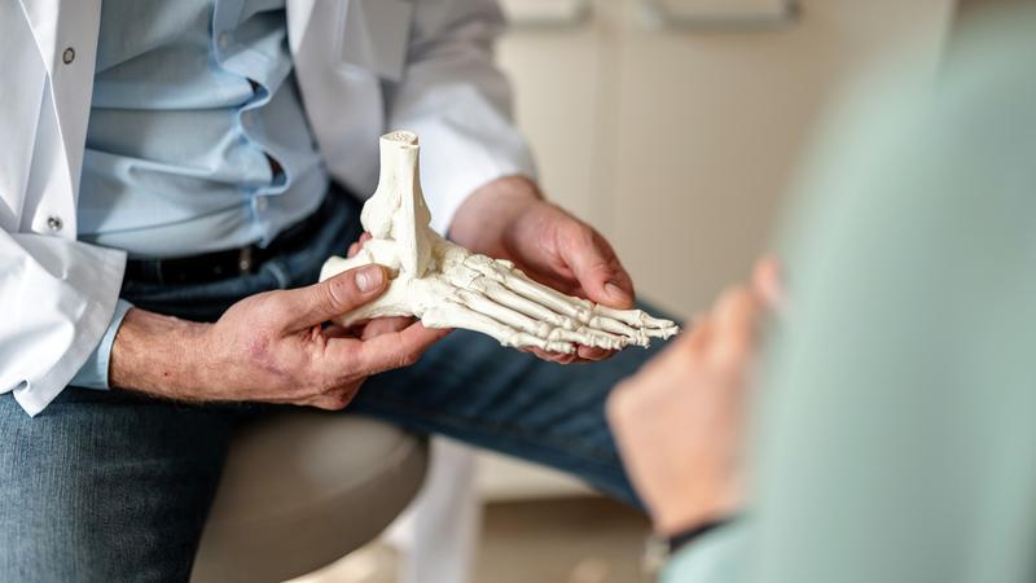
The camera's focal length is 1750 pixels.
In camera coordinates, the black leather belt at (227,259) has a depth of 1.253 metres.
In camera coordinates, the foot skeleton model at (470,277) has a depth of 1.079 metres.
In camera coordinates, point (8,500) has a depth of 1.125 metres.
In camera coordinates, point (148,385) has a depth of 1.161 metres.
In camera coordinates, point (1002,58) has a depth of 0.764 metres.
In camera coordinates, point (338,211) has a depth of 1.340 metres.
